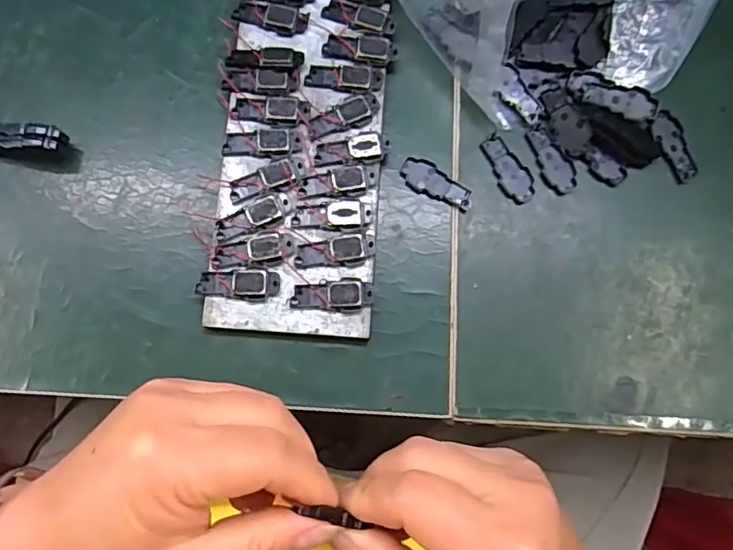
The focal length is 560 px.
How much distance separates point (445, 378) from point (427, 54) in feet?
0.566

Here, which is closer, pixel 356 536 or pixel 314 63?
pixel 356 536

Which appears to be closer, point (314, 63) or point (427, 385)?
point (427, 385)

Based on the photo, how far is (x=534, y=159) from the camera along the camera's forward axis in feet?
0.985

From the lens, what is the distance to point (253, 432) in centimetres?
18.4

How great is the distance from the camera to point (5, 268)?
0.261 m

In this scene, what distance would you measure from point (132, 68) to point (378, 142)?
138mm

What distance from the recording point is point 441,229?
288 millimetres

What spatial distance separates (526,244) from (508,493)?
0.134m

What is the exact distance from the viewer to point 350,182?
0.279m

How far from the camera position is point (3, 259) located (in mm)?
262

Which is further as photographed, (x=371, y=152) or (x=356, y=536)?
(x=371, y=152)

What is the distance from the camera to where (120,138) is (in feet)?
0.934

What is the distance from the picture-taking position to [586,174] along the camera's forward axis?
300mm

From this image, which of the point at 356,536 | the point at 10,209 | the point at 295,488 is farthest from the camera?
the point at 10,209

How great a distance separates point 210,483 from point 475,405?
13.9cm

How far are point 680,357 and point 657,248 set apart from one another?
55mm

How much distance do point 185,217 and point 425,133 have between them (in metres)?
0.131

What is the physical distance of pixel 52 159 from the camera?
277 millimetres

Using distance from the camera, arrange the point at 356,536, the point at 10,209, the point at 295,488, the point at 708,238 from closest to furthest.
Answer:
the point at 295,488, the point at 356,536, the point at 10,209, the point at 708,238

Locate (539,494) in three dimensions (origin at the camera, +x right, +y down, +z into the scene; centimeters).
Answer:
(6.1, 7.8, 20.1)

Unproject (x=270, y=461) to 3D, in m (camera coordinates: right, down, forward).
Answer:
(-0.032, 0.062, 0.182)

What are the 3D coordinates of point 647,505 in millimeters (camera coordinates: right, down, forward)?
(239, 197, 487)
